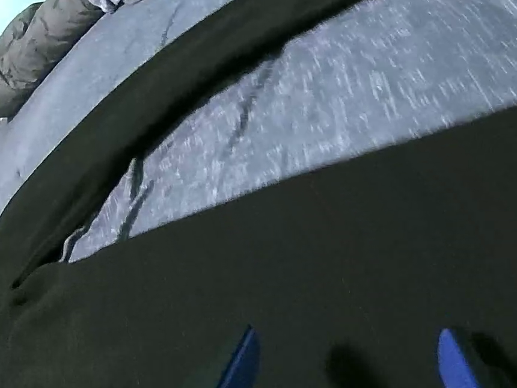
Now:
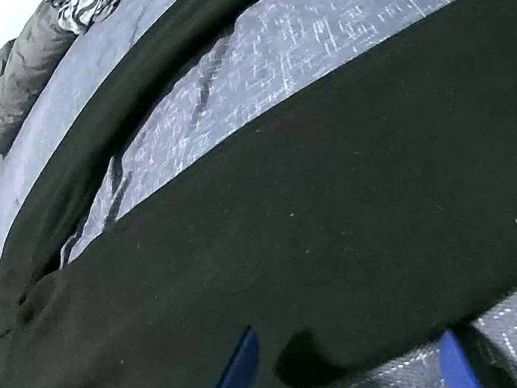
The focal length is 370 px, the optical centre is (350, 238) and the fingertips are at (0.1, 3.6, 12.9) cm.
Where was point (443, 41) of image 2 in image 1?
[510, 143]
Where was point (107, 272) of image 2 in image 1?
[122, 284]
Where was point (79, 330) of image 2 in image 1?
[83, 333]
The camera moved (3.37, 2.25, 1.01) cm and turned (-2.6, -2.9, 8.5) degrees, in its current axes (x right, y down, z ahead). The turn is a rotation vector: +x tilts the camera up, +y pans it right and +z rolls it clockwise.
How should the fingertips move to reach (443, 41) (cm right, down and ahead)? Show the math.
In image 1: (510, 143)
Lens distortion: large, but it has little effect on this depth
Without the rotation = (510, 143) rotated by (2.6, 2.9, -8.5) degrees = (517, 98)
Disparity in x = 517 − 443 = 74 px
Pixels from centre = 517 − 350 = 167 px
Depth = (focal length × move right − pixels from centre × move ahead) / disparity = (370 × 3.37 − 167 × 1.01) / 74 = (1246.9 − 168.67) / 74 = 1078.23 / 74 = 14.6 cm
Right of the camera ≈ 4.2 cm
Down from the camera ≈ -8.9 cm
Offset = (right, down, depth) − fingertips = (4.2, -8.9, 14.6) − (0.1, 3.6, 12.9) = (4.1, -12.5, 1.7) cm
Would the fingertips close on that exact spot? no
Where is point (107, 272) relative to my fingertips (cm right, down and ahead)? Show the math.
In image 1: (122, 284)
Lens distortion: too large to triangulate
Depth ≈ 24.5 cm
Right of the camera ≈ -19.1 cm
Down from the camera ≈ 2.7 cm
Offset = (right, down, depth) − fingertips = (-19.1, 2.7, 24.5) − (0.1, 3.6, 12.9) = (-19.2, -0.9, 11.6) cm
Would the fingertips close on that exact spot? no
